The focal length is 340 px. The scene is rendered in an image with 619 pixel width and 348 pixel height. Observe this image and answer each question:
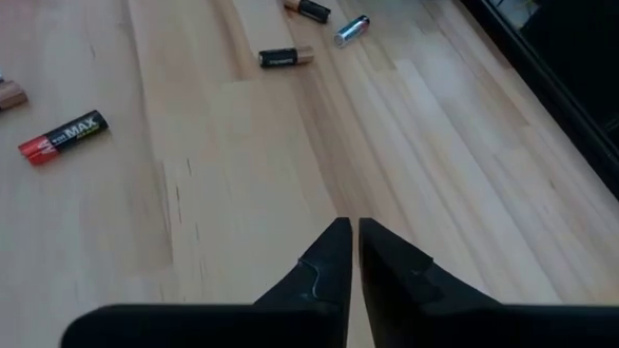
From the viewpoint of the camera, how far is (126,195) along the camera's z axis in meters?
0.221

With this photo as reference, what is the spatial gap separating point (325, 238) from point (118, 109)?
8.93 inches

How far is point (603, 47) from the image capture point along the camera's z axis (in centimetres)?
118.5

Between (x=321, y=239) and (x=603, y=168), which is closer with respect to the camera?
(x=321, y=239)

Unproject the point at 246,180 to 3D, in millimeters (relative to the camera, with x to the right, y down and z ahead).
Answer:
(-45, 5, 244)

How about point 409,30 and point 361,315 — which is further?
point 409,30

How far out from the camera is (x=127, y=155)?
23.5 centimetres

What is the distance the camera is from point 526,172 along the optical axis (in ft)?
1.001

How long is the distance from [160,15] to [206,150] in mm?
150

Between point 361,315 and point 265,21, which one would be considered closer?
point 361,315

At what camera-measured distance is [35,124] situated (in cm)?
23.2

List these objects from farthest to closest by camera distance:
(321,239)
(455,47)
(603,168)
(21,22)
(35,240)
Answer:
(455,47) > (603,168) > (21,22) > (35,240) > (321,239)

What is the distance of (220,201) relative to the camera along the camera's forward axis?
232 mm

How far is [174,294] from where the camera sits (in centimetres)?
19.8

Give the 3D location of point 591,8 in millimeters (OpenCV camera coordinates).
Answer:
(1028, -603, 1199)

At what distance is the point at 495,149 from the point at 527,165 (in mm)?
34

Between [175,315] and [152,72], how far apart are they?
0.922 feet

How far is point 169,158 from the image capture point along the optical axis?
24.0 cm

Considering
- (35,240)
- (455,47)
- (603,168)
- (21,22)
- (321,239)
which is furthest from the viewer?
(455,47)

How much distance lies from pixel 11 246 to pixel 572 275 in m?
0.381

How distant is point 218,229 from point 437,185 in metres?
0.174

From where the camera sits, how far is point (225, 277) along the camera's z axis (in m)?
0.209

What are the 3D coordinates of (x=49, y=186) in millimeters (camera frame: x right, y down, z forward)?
(-161, 7, 214)
